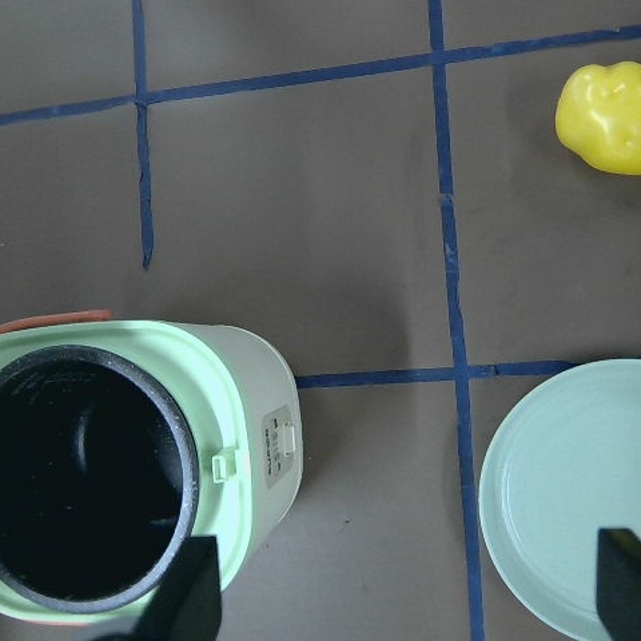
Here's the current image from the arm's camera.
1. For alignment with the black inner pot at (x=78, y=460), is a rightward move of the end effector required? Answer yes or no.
no
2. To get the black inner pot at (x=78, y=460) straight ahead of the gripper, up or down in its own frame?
down
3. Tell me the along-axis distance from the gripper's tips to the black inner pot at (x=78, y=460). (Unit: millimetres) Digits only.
262
